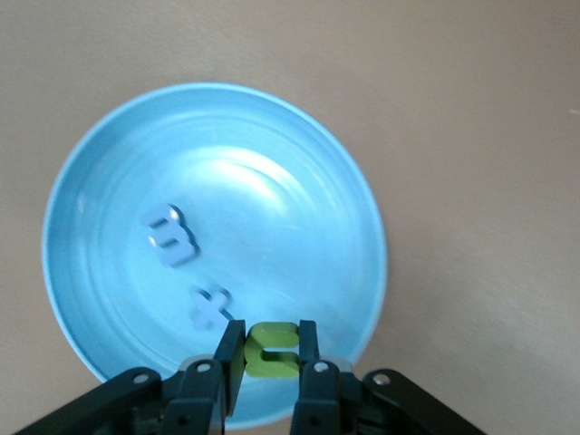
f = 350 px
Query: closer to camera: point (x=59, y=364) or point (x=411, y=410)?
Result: point (x=411, y=410)
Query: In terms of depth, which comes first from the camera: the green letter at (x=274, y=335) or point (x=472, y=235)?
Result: green letter at (x=274, y=335)
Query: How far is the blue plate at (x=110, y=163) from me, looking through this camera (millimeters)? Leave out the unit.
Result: 206
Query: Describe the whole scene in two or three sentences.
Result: A black gripper holds a green, letter-like piece over the edge of a round light blue plate. Two small blue pieces, one of them shaped like an X, lie on the plate. The plate sits on a plain beige-brown surface, and light reflects off its shiny middle.
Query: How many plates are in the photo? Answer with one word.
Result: One
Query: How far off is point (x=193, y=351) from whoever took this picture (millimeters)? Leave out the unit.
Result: 221
